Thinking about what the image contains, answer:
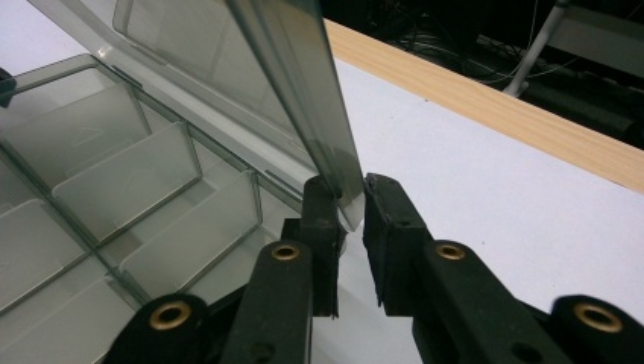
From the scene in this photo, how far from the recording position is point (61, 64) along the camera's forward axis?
7.52 inches

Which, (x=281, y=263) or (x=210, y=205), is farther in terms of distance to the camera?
(x=210, y=205)

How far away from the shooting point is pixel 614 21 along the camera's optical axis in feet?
3.591

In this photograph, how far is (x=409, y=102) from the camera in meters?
0.256

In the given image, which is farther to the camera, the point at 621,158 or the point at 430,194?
the point at 621,158

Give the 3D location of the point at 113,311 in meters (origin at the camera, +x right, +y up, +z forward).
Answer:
(-0.072, -0.045, 0.114)

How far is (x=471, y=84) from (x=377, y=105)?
0.131 m

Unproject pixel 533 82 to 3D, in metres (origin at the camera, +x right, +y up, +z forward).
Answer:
(0.969, 0.454, 1.485)

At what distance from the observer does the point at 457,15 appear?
1.405 metres

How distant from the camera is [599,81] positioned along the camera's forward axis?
153.3cm

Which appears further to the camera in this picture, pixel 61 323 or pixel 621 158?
pixel 621 158

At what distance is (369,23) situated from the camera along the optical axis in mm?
1499

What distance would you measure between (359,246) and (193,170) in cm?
9.9

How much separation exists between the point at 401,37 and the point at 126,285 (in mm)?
1805

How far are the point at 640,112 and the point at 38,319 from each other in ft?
6.413

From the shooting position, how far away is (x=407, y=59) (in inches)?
13.57

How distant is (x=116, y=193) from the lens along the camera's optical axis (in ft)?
0.493

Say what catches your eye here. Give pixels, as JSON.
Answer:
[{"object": "clear smoky hinged lid", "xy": [251, 84]}]
